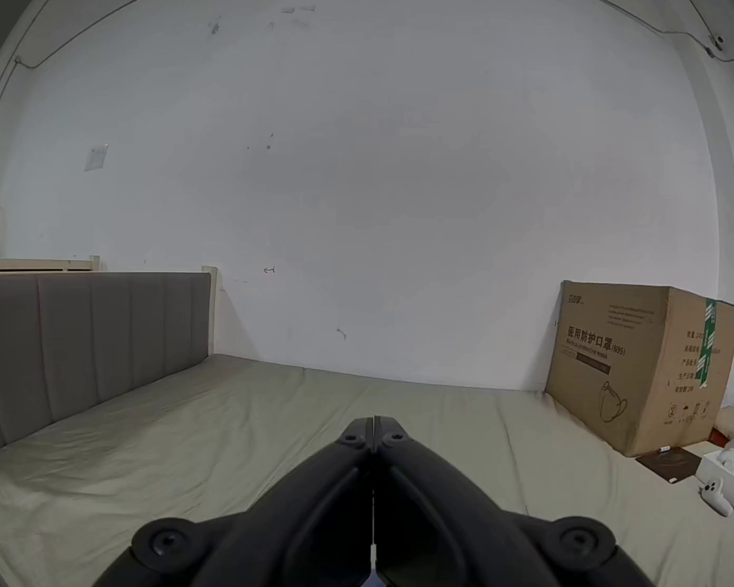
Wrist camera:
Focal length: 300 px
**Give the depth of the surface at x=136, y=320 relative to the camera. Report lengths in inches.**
29.2 in

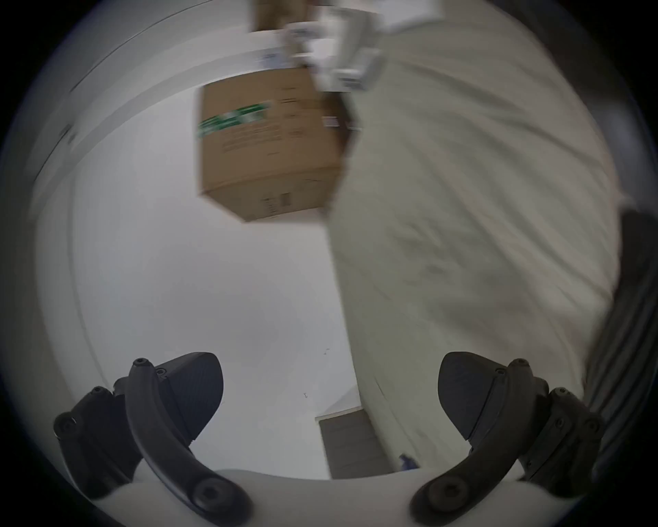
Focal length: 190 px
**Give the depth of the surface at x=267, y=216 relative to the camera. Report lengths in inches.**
43.6 in

